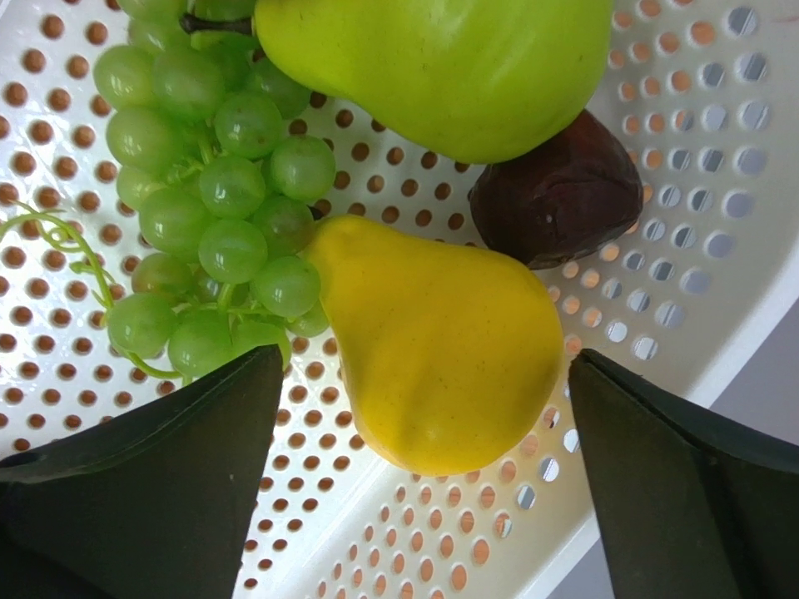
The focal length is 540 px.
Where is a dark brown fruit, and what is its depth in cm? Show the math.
Pixel: (554, 194)
Edge pixels: (484, 242), (629, 158)
Apparent span = √((629 − 484)² + (242 − 158)²) = 168 px
Physical span ≈ 5.0 cm
Distance = focal length × physical span ÷ apparent span = 540 × 5.0 ÷ 168 = 16.1 cm
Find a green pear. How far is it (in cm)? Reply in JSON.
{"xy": [449, 63], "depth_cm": 11.6}
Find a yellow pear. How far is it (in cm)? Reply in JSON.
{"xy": [442, 343], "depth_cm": 14.2}
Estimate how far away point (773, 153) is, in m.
0.133
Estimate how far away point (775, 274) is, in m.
0.130
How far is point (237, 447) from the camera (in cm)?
11.9
